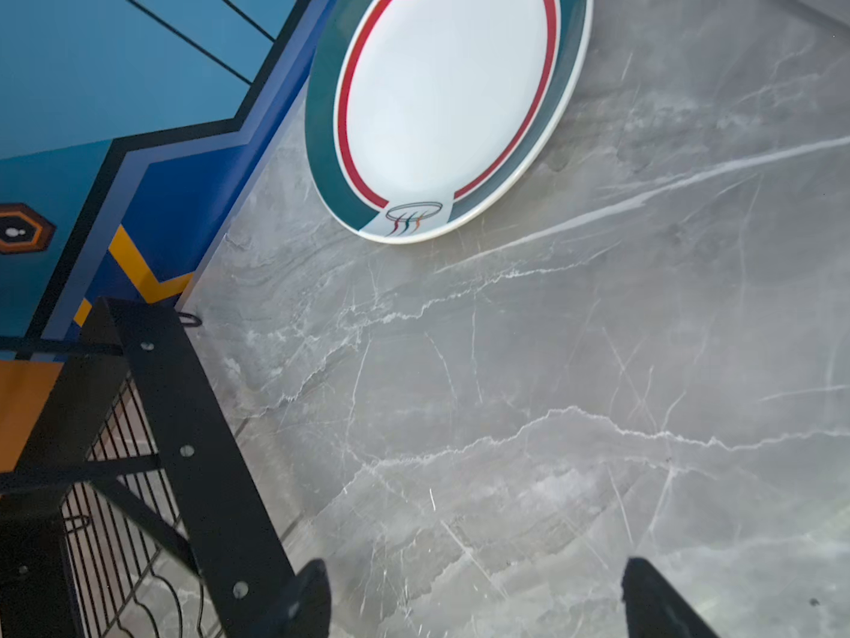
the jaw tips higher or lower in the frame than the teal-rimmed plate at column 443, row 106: Lower.
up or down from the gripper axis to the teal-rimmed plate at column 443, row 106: Up.
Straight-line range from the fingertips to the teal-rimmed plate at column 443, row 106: 0.258 meters.
